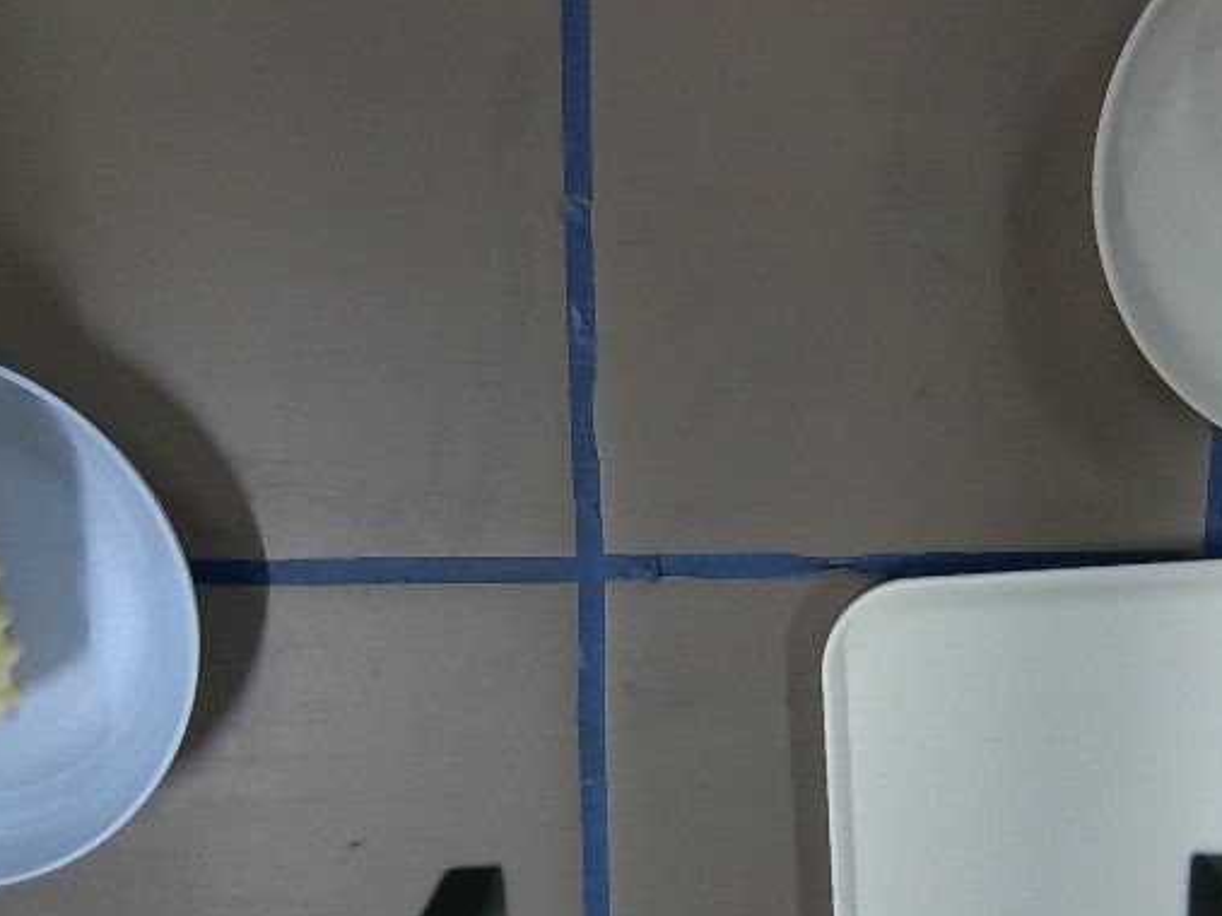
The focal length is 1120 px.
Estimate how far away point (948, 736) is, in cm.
43.5
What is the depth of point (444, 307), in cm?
40.3
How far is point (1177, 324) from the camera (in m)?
0.407
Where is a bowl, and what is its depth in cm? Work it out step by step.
Position in the image: (95, 574)
Edge pixels: (89, 423), (89, 849)
Apparent span = 849 - 423 = 426 px
Actual span ≈ 15.6 cm
Depth = focal length × actual span / apparent span = 1120 × 15.6 / 426 = 41.0 cm
